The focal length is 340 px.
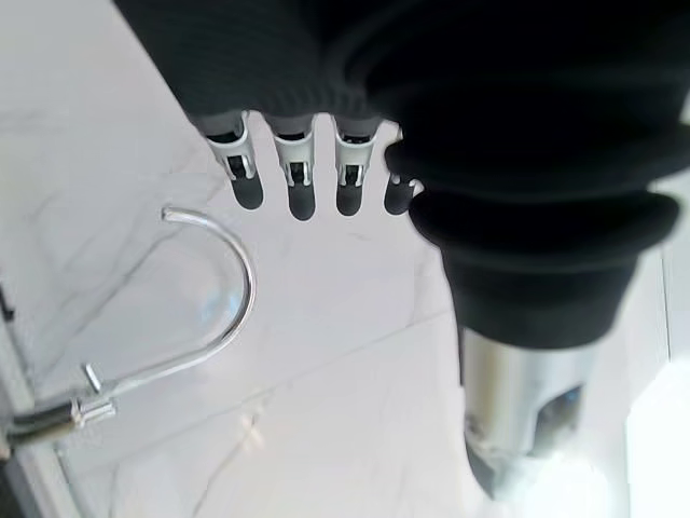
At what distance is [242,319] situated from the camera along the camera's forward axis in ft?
1.699

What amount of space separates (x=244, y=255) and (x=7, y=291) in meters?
0.302

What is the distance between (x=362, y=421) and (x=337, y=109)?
2.448 feet

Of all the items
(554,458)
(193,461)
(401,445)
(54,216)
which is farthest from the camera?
(401,445)

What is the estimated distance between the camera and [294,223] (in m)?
0.637

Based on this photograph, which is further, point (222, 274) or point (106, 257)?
point (222, 274)

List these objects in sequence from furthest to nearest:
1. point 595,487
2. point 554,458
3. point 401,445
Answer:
1. point 595,487
2. point 401,445
3. point 554,458

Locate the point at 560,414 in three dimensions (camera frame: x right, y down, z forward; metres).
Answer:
(0.063, 0.041, 0.101)

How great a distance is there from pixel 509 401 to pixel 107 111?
24.88 inches

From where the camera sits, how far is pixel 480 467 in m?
0.111

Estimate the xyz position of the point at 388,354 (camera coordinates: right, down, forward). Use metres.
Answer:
(0.084, 0.170, 0.760)

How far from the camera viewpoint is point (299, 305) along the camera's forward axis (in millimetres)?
645

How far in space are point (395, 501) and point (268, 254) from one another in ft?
2.090

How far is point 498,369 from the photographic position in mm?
70

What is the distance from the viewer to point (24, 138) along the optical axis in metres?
0.442

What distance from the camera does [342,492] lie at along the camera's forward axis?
2.311 feet

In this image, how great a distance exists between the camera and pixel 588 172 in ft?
0.140

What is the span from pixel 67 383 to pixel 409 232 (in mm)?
671

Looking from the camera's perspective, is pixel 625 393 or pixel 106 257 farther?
pixel 625 393

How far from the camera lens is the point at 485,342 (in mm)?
69

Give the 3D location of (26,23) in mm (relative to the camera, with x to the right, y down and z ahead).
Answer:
(-443, -350, 438)

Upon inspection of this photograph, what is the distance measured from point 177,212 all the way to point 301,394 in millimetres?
400
